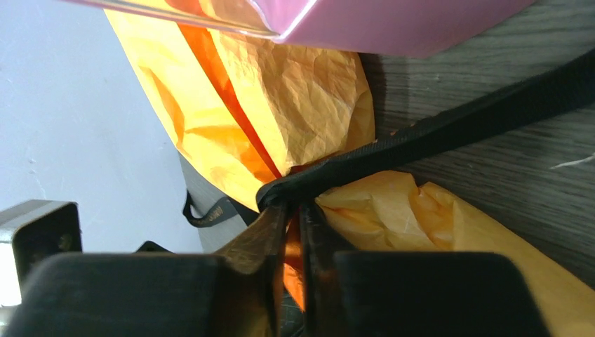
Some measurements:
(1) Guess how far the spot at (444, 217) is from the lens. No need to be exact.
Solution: Approx. 4 in
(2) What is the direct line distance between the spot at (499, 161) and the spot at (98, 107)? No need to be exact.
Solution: Approx. 19 in
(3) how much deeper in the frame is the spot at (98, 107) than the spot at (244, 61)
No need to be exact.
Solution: Approx. 13 in
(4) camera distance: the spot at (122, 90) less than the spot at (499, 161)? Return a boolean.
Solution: False
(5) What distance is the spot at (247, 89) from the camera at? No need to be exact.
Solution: Approx. 4 in
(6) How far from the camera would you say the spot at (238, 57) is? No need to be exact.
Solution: Approx. 4 in
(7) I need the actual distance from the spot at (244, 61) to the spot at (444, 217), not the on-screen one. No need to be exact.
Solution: Approx. 4 in
